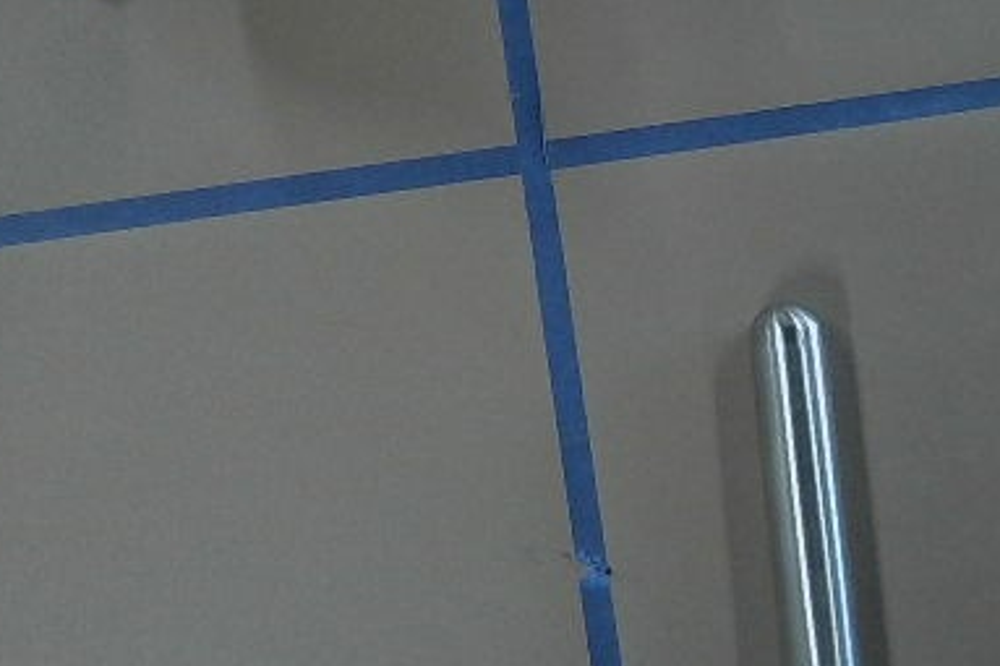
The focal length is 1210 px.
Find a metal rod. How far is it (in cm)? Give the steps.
Pixel: (795, 377)
Edge pixels: (781, 584), (849, 577)
Span in pixels = sqrt((849 - 781)**2 + (584 - 577)**2) = 68 px
True span ~ 2.1 cm
Depth = focal length * true span / span in pixels = 1210 * 2.1 / 68 = 37.4 cm
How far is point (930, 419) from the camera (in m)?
0.398
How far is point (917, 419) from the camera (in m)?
0.398
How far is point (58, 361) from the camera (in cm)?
38.8
